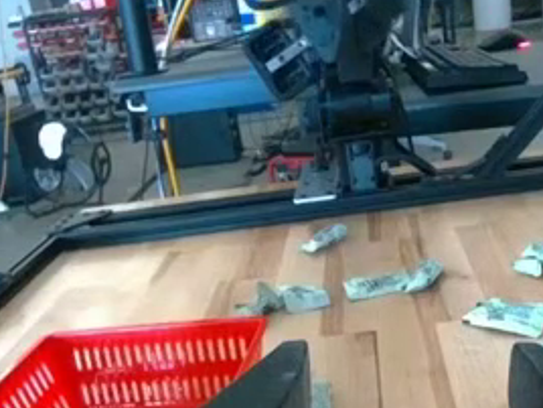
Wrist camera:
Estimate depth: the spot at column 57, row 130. Roughly 324.6 centimetres
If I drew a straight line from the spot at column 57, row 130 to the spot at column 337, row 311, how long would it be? Roughly 304.4 centimetres
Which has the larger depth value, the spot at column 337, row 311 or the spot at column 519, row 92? The spot at column 519, row 92
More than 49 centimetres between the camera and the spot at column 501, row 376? No
